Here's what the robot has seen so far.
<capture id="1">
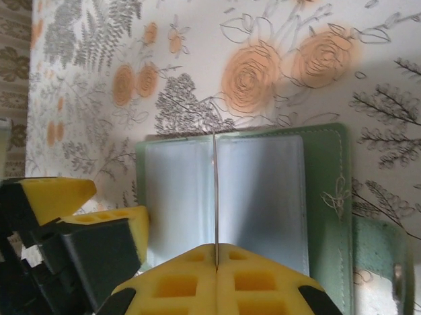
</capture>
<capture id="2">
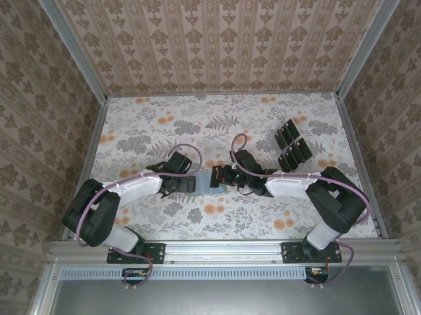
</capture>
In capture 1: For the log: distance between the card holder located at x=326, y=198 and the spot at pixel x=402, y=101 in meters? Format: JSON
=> {"result_m": 0.050}
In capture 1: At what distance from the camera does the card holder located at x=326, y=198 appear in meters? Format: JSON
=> {"result_m": 0.120}
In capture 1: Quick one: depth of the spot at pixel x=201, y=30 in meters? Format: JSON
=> {"result_m": 0.179}
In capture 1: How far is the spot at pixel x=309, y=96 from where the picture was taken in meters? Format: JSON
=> {"result_m": 0.126}
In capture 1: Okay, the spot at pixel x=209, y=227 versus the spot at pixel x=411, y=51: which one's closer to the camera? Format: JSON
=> {"result": "spot at pixel x=411, y=51"}
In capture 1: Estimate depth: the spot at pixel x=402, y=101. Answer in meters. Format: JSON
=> {"result_m": 0.101}
